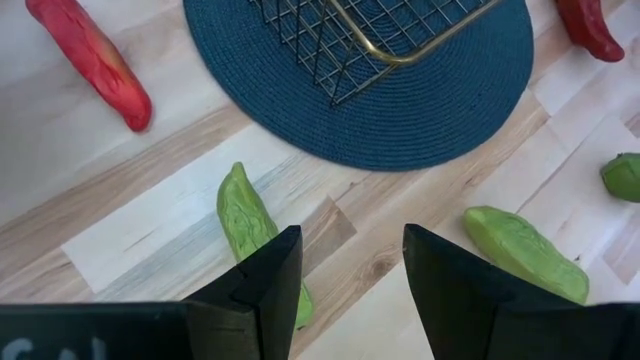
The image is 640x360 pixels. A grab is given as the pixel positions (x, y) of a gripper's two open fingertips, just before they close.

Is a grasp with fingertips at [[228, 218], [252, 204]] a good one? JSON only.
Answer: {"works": false, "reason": "too_narrow"}

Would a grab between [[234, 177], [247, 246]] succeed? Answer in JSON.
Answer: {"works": false, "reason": "too_narrow"}

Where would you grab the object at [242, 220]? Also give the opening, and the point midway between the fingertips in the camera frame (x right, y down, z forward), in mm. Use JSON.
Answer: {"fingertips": [[207, 228], [271, 195]], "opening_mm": 56, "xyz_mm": [-65, 22, 257]}

